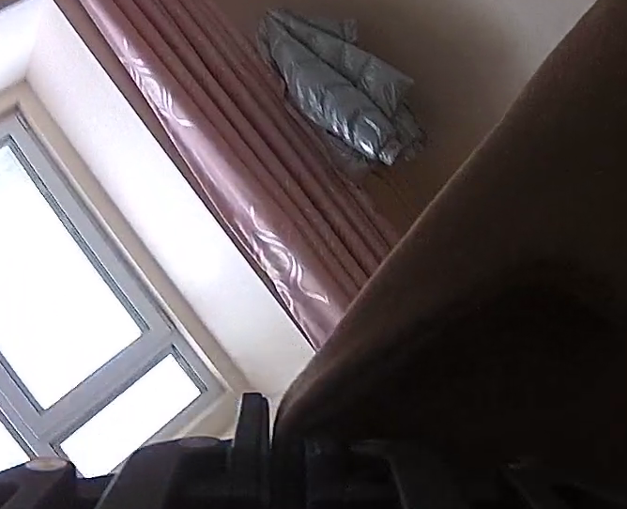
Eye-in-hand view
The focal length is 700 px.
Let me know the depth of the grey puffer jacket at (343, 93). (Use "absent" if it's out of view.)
218cm
